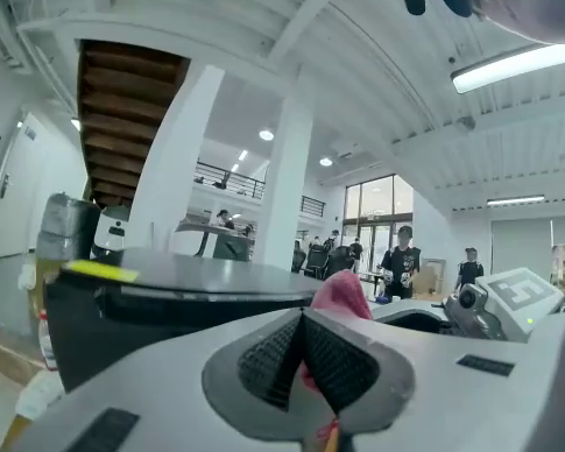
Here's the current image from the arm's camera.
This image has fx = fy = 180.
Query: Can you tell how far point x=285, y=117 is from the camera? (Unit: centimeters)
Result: 140 centimeters.
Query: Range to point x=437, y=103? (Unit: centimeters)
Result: 123 centimeters.
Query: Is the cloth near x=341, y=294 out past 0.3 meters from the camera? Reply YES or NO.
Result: NO.
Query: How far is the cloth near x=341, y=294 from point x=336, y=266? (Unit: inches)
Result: 93 inches.
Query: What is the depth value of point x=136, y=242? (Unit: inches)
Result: 40 inches.
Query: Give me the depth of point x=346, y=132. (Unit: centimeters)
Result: 188 centimeters.
